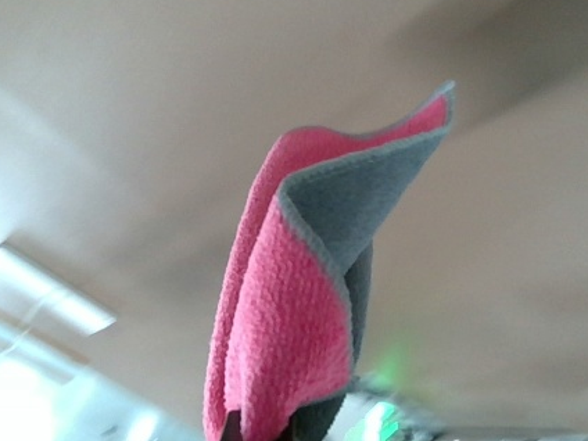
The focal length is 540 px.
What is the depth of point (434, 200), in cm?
50.4
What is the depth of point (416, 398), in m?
0.84
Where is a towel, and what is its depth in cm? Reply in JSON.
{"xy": [290, 318], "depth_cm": 15.8}
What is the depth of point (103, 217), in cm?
71.1
